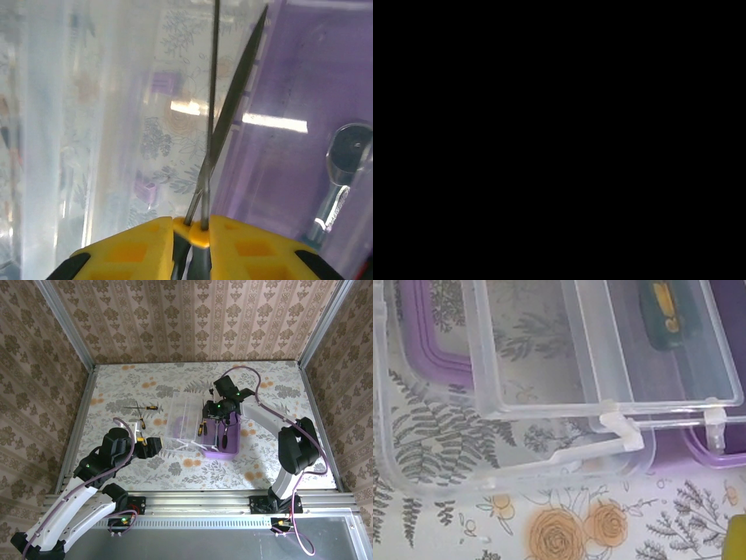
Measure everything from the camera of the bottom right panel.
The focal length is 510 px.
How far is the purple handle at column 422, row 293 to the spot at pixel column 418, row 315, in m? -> 0.017 m.
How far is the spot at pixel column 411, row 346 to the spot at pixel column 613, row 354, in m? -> 0.141 m.
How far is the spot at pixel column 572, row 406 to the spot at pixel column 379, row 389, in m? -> 0.141 m.
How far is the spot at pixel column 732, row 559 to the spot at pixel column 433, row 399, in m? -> 0.225 m.
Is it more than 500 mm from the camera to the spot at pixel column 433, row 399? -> Nope.
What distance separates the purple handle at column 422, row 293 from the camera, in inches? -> 12.1 in.
